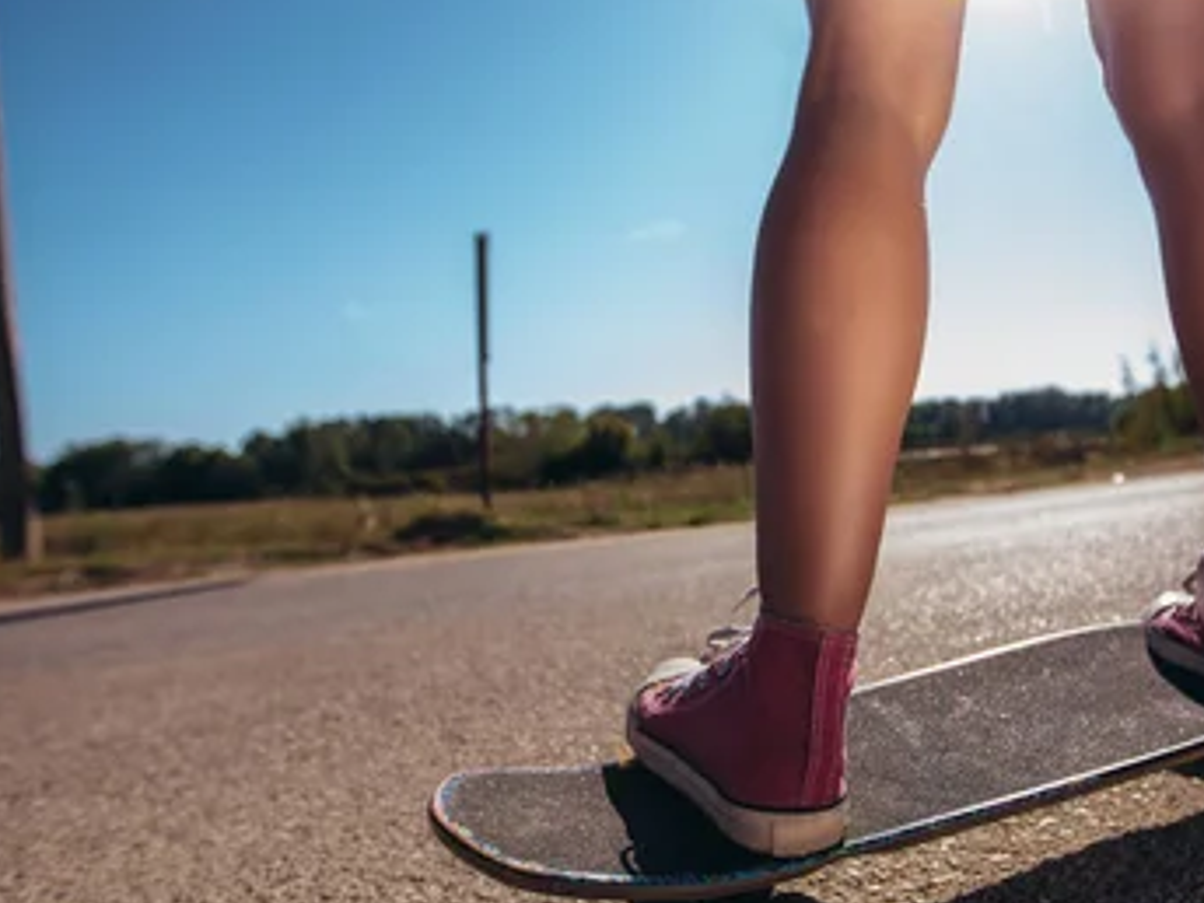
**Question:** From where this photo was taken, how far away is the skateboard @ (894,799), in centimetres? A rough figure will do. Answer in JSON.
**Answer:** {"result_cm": 90}

